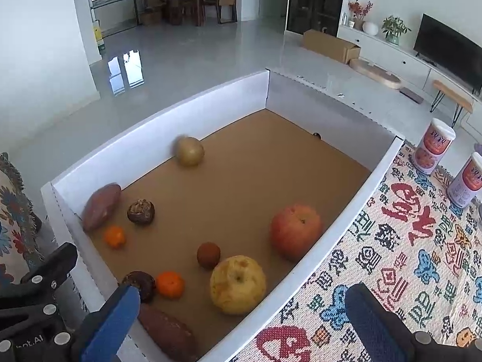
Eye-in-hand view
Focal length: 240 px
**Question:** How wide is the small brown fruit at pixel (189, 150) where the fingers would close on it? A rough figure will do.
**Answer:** approximately 47 mm

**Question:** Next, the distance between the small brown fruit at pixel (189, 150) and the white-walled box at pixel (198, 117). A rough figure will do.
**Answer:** approximately 68 mm

